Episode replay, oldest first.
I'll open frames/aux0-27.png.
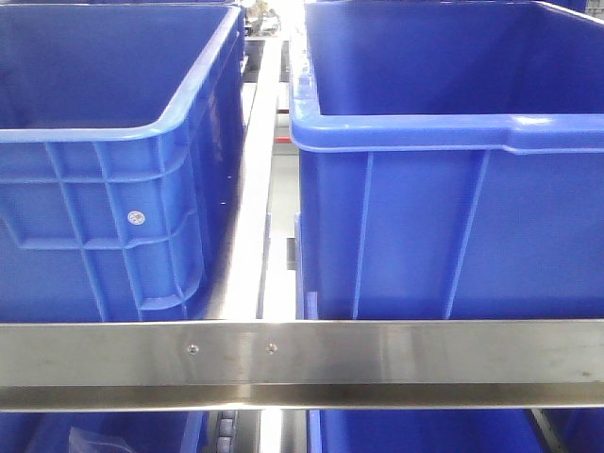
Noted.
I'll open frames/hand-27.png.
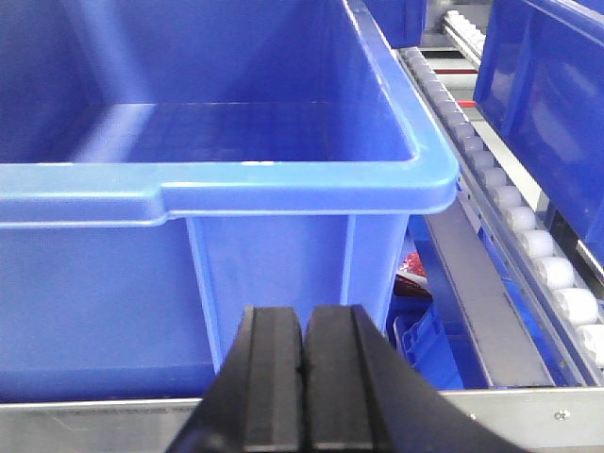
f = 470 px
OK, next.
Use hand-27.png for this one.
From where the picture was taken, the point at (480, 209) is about 47.6 cm away.
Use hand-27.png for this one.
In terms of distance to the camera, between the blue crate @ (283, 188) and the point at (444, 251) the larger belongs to the point at (444, 251).
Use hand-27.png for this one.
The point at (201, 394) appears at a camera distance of 28.7 cm.
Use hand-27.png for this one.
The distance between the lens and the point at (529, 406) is 28.7 cm.
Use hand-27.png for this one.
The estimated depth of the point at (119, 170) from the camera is 18.0 cm.
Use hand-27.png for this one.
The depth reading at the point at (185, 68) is 59.5 cm.
